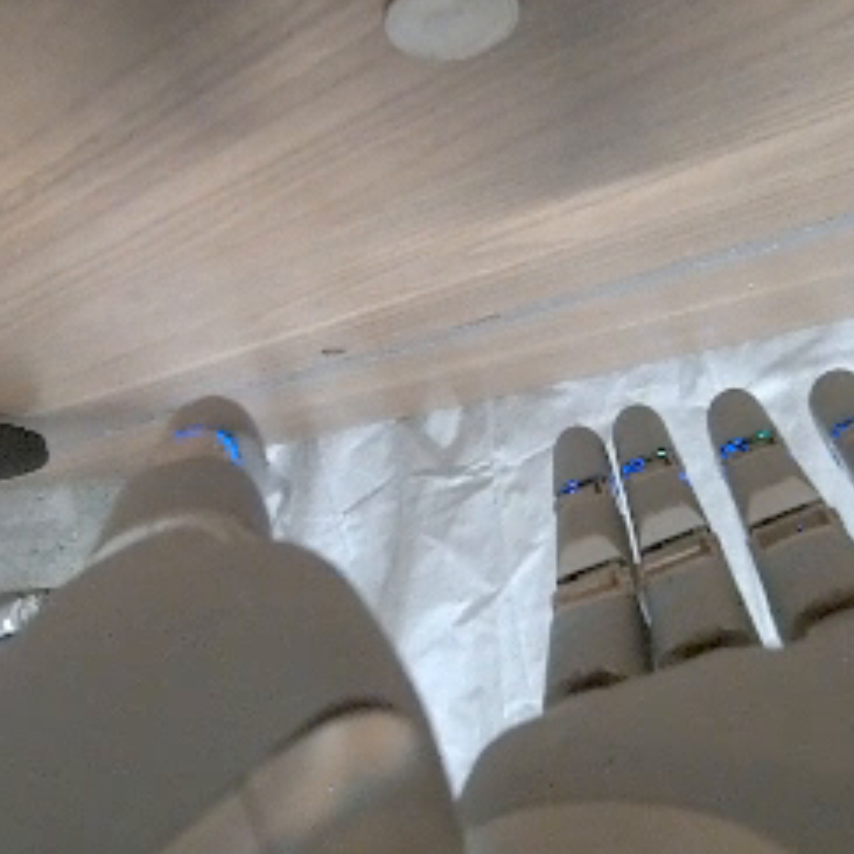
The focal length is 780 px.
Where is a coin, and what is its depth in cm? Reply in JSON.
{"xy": [449, 15], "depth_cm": 14.0}
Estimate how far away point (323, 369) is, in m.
0.462
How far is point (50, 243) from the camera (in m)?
0.214
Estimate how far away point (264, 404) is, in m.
0.557
